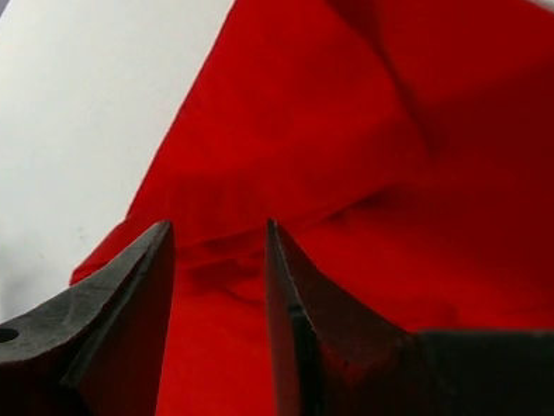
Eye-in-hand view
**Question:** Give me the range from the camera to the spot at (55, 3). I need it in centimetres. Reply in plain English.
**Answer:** The depth of the spot at (55, 3) is 27.2 centimetres.

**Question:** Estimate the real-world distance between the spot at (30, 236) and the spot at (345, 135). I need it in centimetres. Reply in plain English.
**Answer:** The estimated distance from the spot at (345, 135) to the spot at (30, 236) is 32.0 centimetres.

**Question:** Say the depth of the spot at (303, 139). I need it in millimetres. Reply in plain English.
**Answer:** The depth of the spot at (303, 139) is 179 millimetres.

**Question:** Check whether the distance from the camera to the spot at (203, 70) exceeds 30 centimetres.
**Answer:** no

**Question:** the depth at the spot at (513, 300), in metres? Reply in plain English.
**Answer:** The estimated depth of the spot at (513, 300) from the camera is 0.157 metres.

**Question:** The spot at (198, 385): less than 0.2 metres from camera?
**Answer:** no

